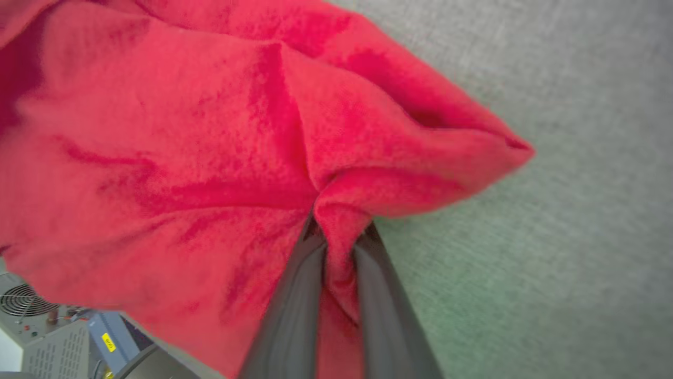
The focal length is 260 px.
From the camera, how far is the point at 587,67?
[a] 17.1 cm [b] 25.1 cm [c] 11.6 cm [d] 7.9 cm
[d] 7.9 cm
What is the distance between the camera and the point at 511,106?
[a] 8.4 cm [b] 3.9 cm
[a] 8.4 cm
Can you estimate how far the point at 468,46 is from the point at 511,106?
2.5 cm
